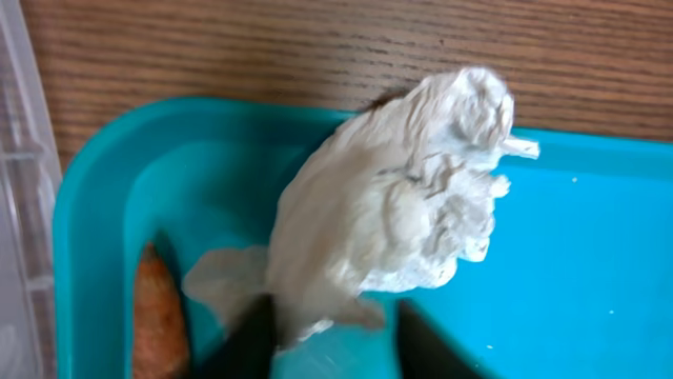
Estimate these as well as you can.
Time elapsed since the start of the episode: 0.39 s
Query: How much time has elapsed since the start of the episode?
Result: The elapsed time is 0.39 seconds.
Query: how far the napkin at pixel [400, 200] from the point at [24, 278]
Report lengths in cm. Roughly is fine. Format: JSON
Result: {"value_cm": 14}
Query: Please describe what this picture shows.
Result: A crumpled white tissue lies between dark, blurred gripper fingers over a blue tray on a wood-grain surface, with a tapered orange object at the lower left and a clear plastic container at the left edge.
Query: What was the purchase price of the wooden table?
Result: Cannot be determined from the photo.
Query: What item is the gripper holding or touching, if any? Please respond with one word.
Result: Tissue
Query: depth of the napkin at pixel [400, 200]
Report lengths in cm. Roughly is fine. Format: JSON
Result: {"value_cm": 8}
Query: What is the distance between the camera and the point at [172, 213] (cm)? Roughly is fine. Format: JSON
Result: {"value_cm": 13}
